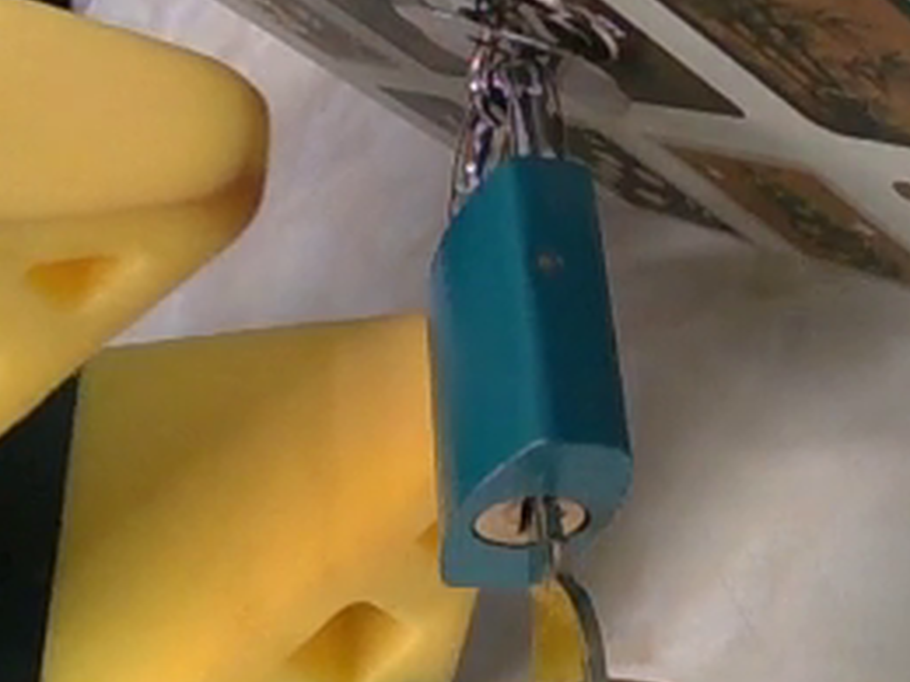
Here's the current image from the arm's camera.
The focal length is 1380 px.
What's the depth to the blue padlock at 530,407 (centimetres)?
9.0 centimetres
